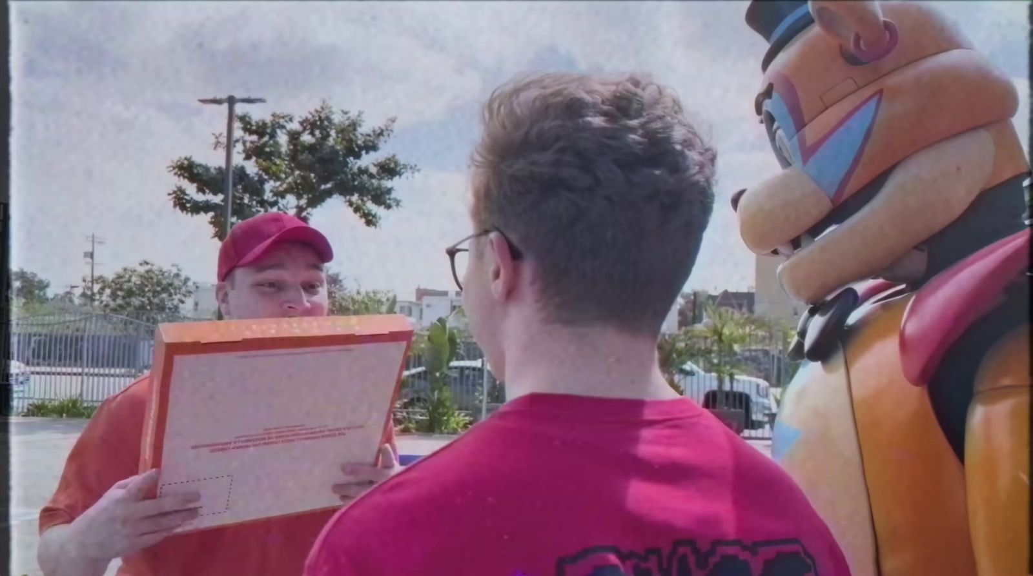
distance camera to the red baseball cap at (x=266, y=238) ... 8.1 feet
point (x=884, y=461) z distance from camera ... 6.9 feet
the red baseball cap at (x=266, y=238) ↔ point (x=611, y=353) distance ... 3.4 feet
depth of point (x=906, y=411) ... 6.9 feet
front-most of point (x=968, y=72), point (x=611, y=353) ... point (x=611, y=353)
